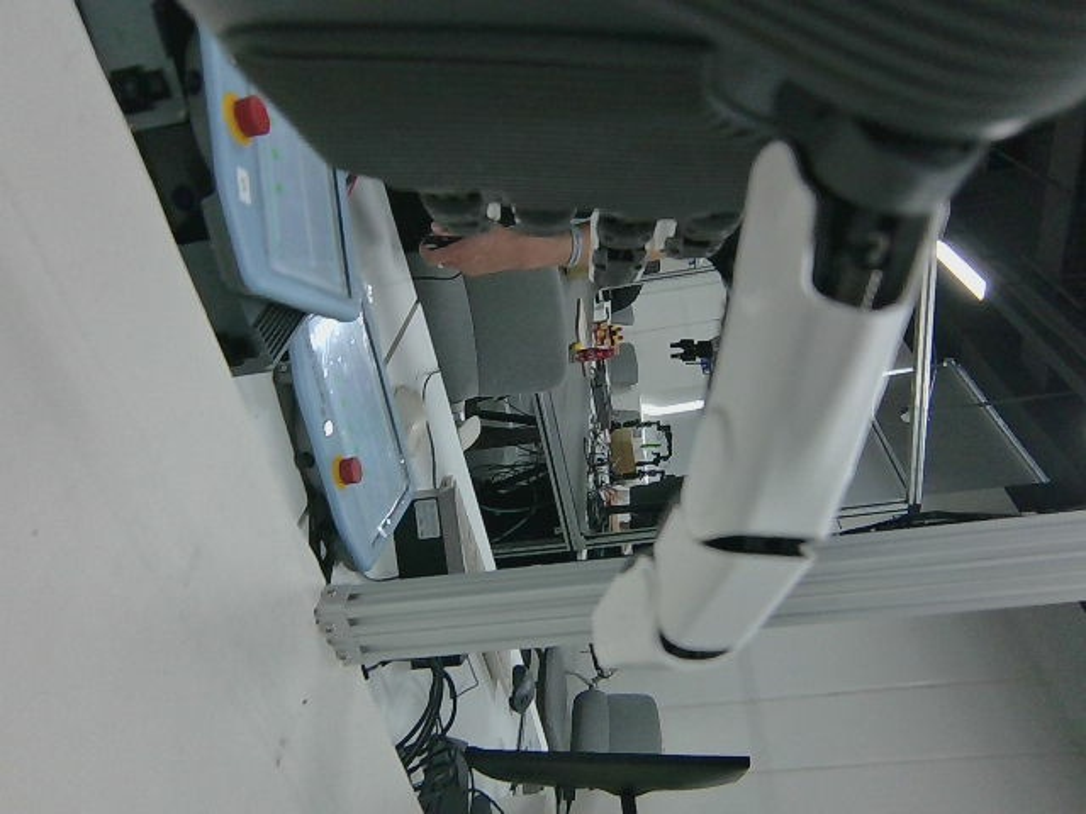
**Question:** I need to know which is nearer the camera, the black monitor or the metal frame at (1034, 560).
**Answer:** The metal frame.

